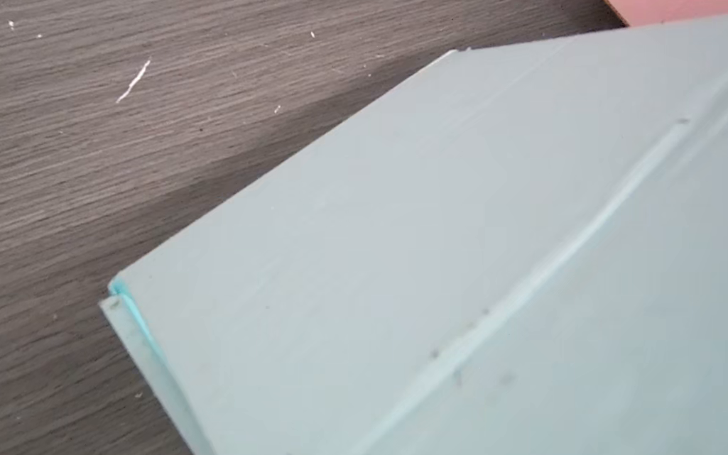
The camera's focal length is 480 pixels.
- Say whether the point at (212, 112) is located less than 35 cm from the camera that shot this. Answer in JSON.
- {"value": true}
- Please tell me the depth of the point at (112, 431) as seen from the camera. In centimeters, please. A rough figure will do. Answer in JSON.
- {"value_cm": 15}
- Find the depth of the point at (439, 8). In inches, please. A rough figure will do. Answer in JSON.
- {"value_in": 10}
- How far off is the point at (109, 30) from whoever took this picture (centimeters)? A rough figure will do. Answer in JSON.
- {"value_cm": 19}
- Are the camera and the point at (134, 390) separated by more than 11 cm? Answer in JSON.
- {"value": true}
